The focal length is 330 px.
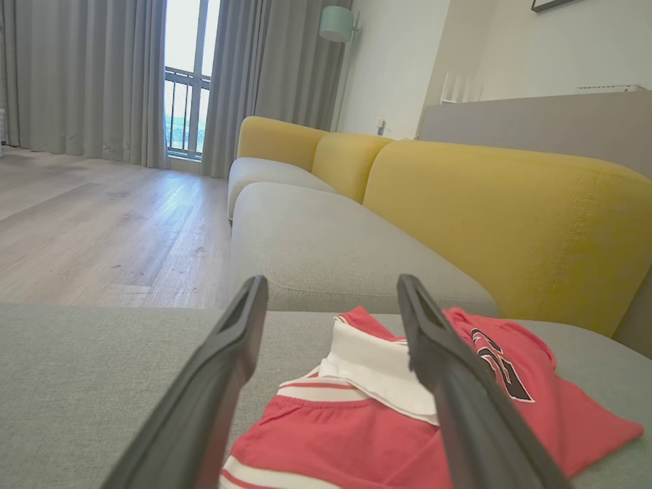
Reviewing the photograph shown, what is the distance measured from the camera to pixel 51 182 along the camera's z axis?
6.893 feet

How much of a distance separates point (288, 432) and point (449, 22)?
2.08 metres

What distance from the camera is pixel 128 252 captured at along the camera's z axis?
135.2 cm

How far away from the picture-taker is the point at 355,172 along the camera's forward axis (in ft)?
5.87

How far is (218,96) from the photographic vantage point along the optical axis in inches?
127.37

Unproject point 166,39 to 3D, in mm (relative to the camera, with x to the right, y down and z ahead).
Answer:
(-1458, -1878, 3077)

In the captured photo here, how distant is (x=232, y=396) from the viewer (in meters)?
0.07

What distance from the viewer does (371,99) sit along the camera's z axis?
100.38 inches

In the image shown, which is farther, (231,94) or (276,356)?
(231,94)

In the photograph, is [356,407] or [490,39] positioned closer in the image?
[356,407]

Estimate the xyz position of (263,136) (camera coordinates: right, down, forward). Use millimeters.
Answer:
(-492, -850, 2650)

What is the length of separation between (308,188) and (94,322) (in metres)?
1.34

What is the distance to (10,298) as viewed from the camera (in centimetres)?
90.3

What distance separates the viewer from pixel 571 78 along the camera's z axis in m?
1.31

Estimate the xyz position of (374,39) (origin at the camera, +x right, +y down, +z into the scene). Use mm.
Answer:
(383, -1611, 2648)

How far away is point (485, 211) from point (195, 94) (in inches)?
129.02

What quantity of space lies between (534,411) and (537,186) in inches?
24.33

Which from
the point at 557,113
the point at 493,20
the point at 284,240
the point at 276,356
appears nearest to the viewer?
the point at 276,356

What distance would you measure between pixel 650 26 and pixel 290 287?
145.8 cm

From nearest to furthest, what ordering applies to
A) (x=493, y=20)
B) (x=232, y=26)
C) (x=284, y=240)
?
1. (x=284, y=240)
2. (x=493, y=20)
3. (x=232, y=26)

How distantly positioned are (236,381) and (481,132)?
61.55 inches

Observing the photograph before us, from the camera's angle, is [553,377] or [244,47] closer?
[553,377]

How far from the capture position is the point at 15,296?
913 mm
